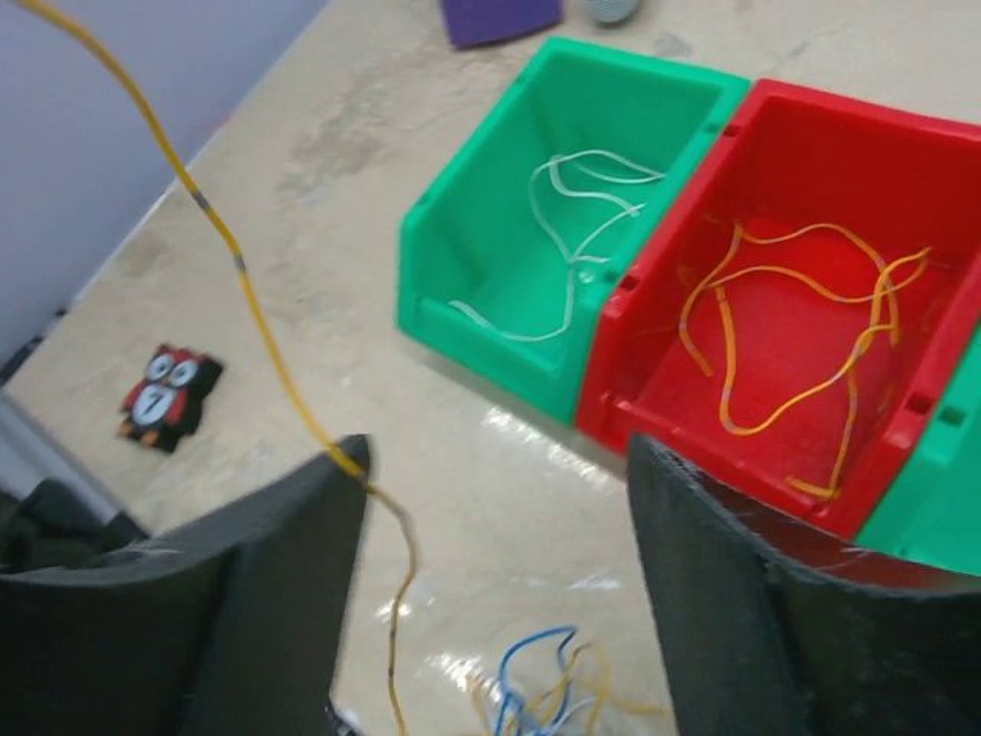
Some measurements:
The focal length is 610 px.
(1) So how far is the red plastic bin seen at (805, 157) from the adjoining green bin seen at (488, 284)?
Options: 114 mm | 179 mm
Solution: 179 mm
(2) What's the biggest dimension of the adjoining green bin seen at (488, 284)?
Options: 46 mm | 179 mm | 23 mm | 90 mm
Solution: 179 mm
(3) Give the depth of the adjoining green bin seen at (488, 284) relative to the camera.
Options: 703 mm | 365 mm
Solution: 365 mm
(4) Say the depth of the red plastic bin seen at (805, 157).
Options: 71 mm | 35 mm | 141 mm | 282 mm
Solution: 282 mm
